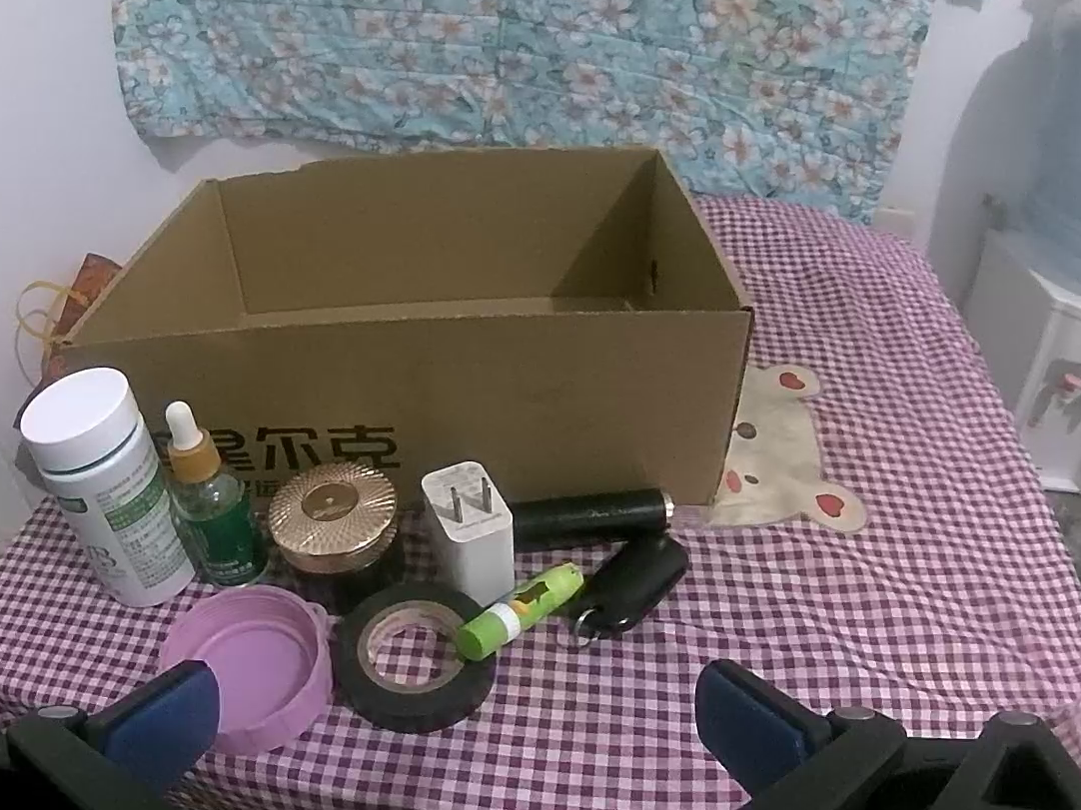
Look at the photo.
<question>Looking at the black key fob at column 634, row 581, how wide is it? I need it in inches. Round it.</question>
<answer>Roughly 1 in</answer>
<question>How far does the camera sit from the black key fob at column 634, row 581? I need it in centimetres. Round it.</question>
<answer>Roughly 26 cm</answer>
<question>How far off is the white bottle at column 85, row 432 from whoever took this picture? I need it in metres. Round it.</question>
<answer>Roughly 0.24 m</answer>
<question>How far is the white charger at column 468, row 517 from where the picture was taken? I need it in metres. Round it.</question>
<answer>Roughly 0.26 m</answer>
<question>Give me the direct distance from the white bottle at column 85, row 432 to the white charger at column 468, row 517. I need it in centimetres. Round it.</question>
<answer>Roughly 14 cm</answer>
